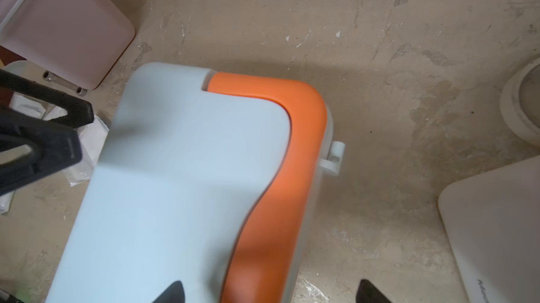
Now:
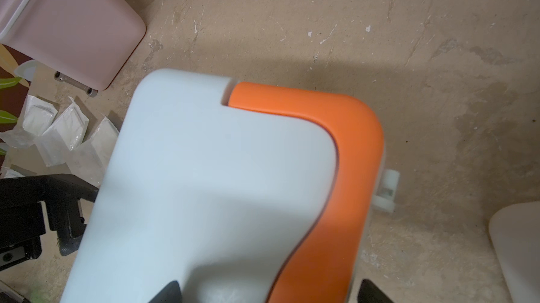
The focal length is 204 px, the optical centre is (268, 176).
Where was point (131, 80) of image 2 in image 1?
[121, 79]
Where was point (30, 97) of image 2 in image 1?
[17, 96]
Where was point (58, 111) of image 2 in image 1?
[46, 110]
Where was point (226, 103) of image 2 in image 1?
[206, 89]
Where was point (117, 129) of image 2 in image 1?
[106, 126]
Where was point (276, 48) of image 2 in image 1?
[258, 51]
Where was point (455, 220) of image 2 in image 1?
[411, 198]
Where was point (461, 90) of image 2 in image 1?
[415, 87]
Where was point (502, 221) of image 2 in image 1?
[448, 197]
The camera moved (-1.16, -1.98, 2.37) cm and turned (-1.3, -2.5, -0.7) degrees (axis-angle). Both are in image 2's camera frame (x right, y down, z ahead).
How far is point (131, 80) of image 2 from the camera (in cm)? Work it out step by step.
Match in image 1: (121, 79)
Lens distortion: small, but non-square pixels can throw off triangulation
Depth by eye ≈ 36.4 cm
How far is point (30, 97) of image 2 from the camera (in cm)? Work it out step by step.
Match in image 1: (17, 96)
Lens distortion: small
Corrected for the turn = (17, 96) rotated by (1.3, 2.5, 0.7) degrees = (37, 92)
Disparity in x = 37 - 30 = 7 px, too small to triangulate
Depth by eye ≈ 43.9 cm
